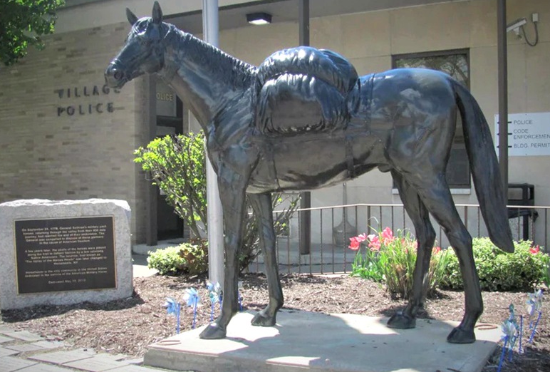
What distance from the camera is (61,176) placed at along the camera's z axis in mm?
13667

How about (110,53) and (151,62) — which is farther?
(110,53)

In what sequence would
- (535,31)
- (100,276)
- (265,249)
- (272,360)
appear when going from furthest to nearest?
(535,31) > (100,276) > (265,249) > (272,360)

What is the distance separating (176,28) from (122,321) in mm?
2962

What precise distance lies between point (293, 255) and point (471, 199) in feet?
11.2

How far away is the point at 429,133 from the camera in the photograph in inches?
167

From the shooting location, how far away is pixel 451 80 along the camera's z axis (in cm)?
441

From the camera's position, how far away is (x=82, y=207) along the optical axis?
712 centimetres

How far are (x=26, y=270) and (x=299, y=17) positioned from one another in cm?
603

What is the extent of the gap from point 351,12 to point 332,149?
817cm

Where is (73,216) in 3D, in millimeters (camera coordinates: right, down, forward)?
(-2338, 352, 7106)

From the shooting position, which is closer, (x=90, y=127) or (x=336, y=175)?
(x=336, y=175)

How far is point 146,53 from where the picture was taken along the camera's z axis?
15.4ft

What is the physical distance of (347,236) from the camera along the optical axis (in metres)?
11.8

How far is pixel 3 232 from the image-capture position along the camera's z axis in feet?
22.9

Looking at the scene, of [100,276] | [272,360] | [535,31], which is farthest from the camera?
[535,31]

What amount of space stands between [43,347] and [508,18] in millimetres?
9222

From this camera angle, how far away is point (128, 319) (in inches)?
242

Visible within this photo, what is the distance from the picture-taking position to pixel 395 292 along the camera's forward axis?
6589 mm

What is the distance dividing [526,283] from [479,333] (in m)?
2.46

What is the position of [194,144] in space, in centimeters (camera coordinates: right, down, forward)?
(-114, -59, 859)

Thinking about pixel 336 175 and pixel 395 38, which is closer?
pixel 336 175

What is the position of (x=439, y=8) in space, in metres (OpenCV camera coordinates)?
(3.02, -3.26, 11.27)
